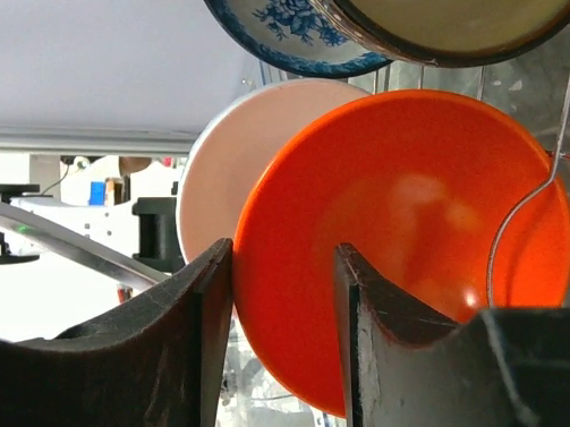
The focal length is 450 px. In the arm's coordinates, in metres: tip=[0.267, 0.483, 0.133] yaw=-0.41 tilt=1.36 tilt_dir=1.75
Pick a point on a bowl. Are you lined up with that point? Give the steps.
Bowl: at (413, 174)
Where the gripper would land if lowered straight down: (551, 240)
Error right in the image ~ 0.018 m (measured in the arm's xy plane; from this camera angle, the point appears left of the landing spot)
Error up in the image ~ 0.023 m
Image right, in the arm's axes = (cos(yaw), sin(yaw)) = (cos(-0.41), sin(-0.41)) = (0.917, -0.399)
Image up, in the arm's axes = (-sin(yaw), cos(yaw)) = (0.399, 0.917)
Move = error right * image right + error up * image up = 0.018 * (0.917, -0.399) + 0.023 * (0.399, 0.917) = (0.026, 0.014) m
Goal = tip + move = (0.267, 0.483) + (0.026, 0.014) = (0.293, 0.497) m
Length of the move = sqrt(0.026**2 + 0.014**2) = 0.030 m
Lined up (within 0.02 m)? 0.030 >= 0.02, so no
